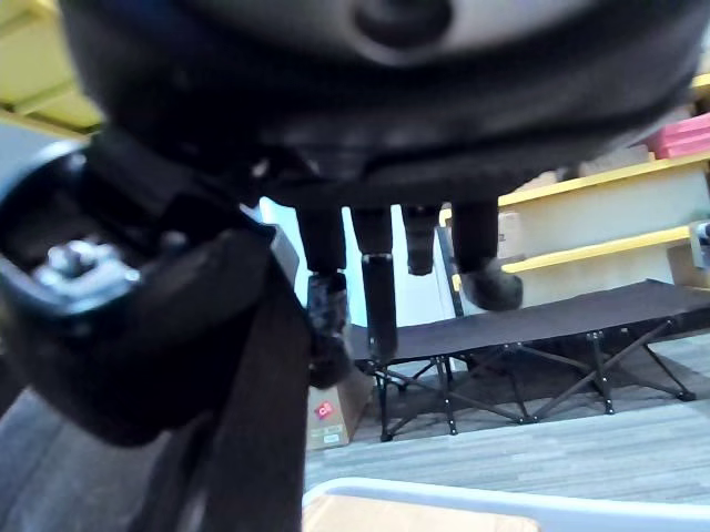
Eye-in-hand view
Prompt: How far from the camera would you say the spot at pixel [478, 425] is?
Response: 4.9 feet

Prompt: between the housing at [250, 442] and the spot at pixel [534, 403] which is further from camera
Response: the spot at pixel [534, 403]

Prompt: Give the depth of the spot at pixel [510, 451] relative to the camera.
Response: 4.2 feet

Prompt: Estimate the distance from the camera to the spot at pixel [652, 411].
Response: 4.4 feet

